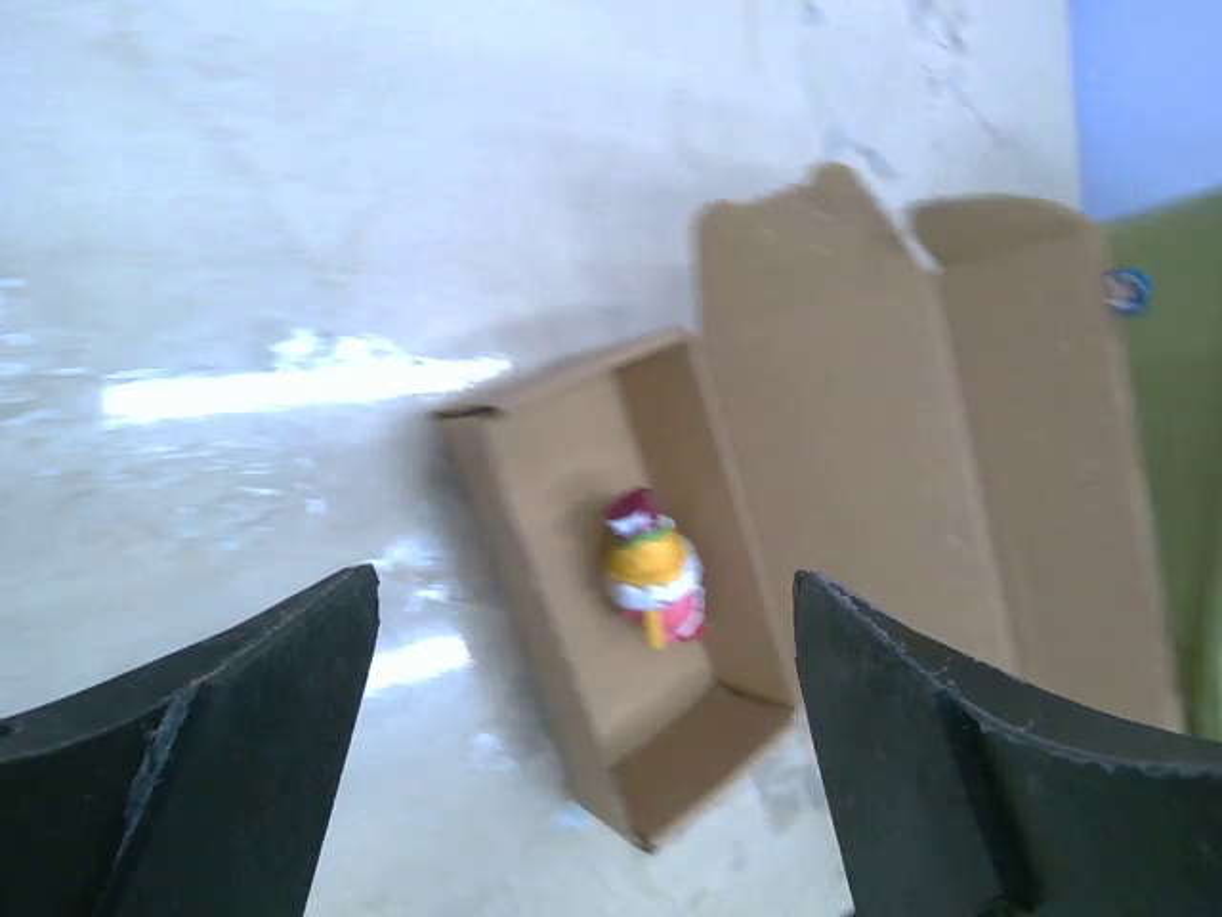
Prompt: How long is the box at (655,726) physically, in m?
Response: I'd say 0.186m.

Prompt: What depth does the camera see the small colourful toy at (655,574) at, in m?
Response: Somewhere near 0.301m.

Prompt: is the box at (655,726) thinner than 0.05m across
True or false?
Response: false

